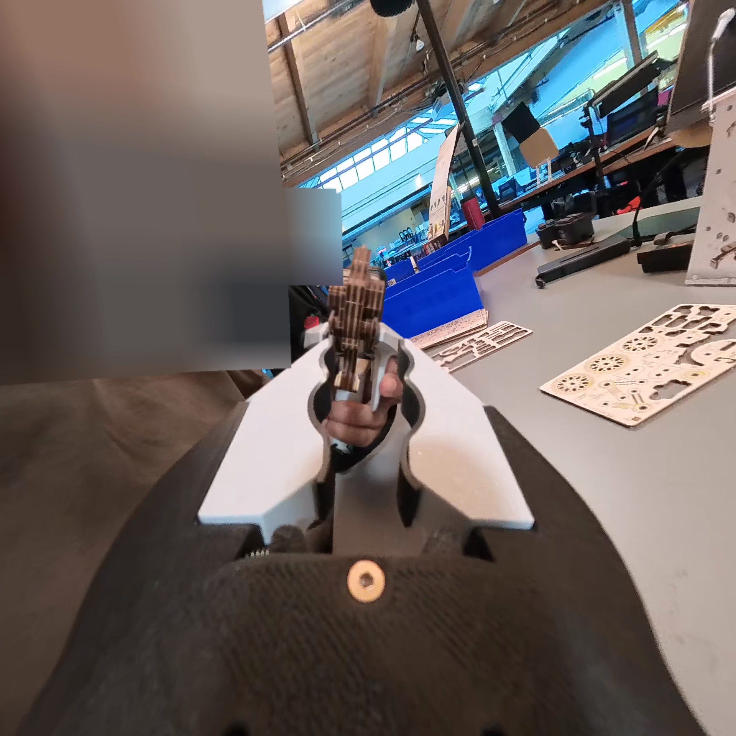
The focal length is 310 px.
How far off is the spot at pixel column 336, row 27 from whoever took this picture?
362 cm
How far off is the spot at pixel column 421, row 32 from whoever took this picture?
453 cm
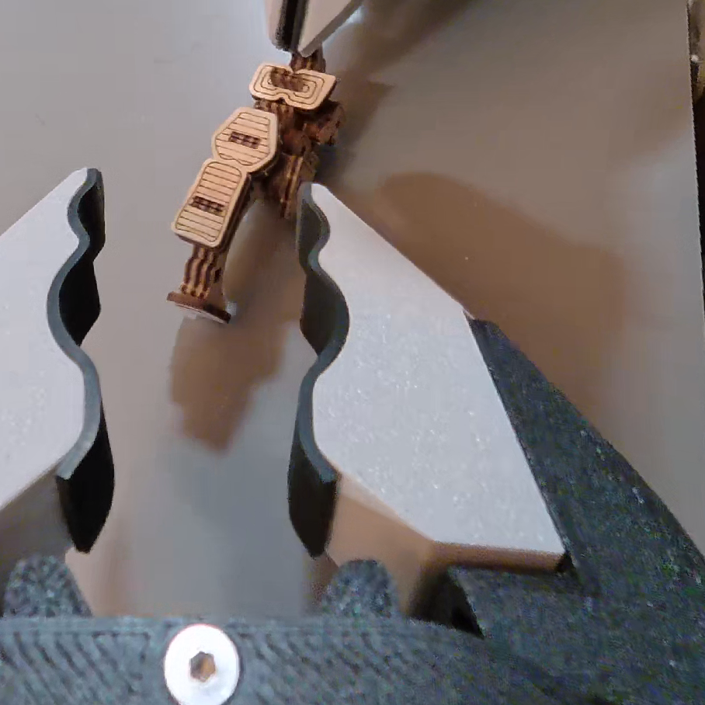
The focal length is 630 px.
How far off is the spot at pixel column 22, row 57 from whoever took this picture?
22 cm
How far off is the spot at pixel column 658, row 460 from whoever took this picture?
17 cm
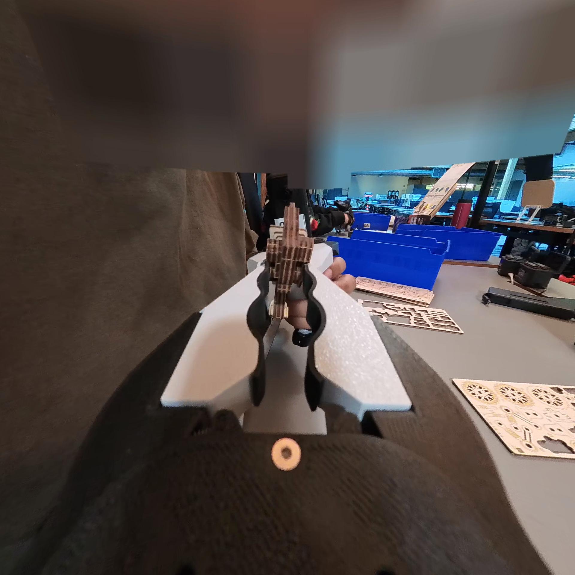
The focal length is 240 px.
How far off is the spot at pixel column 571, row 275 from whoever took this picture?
196 cm
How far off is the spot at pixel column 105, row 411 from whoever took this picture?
6 cm
